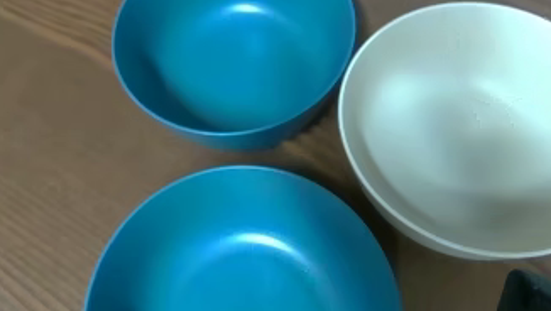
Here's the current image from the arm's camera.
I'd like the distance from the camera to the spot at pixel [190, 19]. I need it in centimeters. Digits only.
43.9

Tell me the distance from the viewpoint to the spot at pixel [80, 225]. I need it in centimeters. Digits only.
38.2

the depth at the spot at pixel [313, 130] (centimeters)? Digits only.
40.7

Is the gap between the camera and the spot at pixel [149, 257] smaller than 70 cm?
Yes

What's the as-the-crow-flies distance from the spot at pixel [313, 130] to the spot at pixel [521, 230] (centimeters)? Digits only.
14.7

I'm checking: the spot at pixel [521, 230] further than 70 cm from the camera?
No

